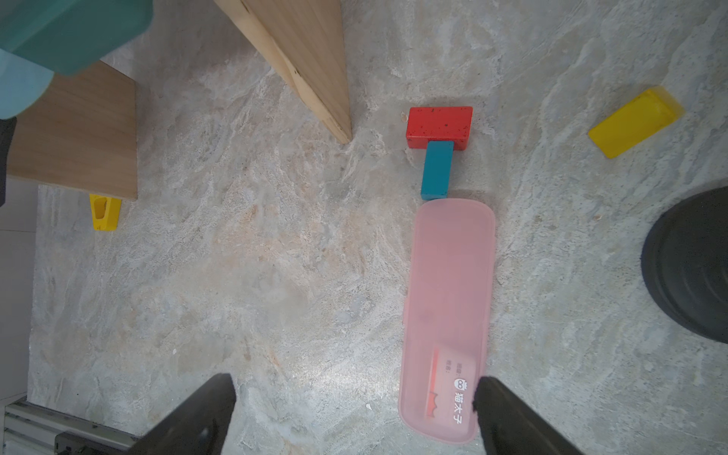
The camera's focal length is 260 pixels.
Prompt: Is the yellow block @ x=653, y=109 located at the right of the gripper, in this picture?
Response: Yep

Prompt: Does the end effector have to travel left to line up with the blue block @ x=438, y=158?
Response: Nope

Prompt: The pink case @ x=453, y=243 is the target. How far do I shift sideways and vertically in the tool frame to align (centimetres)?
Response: Move 9.7 cm right and 3.0 cm down.

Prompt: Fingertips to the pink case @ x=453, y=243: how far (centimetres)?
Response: Around 19.3 cm, I'd say.

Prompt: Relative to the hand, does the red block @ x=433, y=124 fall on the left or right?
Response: It's right for the red block @ x=433, y=124.

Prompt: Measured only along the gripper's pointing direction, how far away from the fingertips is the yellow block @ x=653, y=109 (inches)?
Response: Around 6.1 in forward.

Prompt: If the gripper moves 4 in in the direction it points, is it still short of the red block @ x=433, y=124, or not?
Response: Yep

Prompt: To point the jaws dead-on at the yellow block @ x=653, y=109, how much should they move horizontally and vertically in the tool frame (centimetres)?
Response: It's 22.7 cm right and 8.3 cm up.

